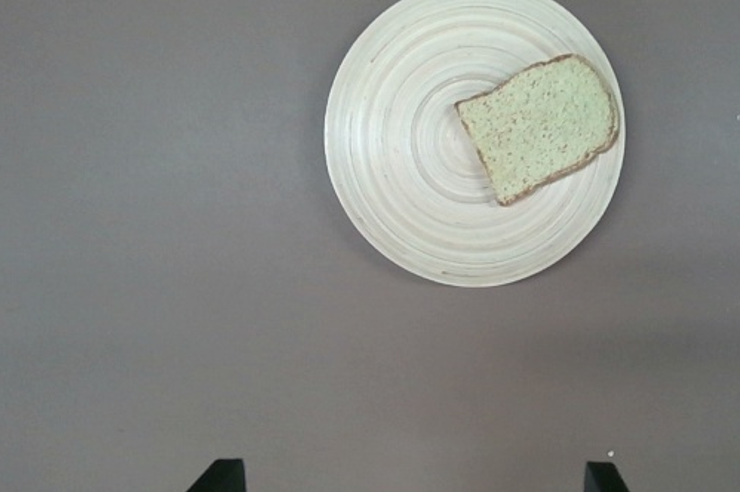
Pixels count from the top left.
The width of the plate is 0.302 meters.
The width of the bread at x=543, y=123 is 0.142 meters.
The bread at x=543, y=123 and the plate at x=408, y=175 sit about 0.150 meters from each other.
